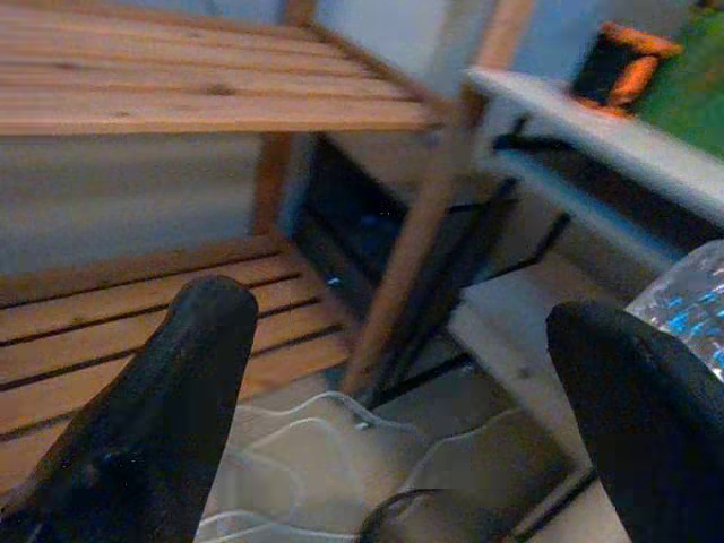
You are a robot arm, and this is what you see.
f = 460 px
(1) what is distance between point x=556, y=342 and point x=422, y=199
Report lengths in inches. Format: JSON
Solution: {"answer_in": 22.5}
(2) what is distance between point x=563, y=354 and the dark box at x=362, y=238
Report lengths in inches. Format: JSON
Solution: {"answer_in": 34.2}
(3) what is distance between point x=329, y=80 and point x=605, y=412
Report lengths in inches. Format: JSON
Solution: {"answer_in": 24.4}
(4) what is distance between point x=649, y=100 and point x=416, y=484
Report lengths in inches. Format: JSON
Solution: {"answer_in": 28.7}
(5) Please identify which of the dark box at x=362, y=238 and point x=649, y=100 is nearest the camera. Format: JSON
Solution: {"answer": "point x=649, y=100"}
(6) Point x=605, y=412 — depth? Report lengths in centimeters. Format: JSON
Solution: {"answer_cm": 8.1}
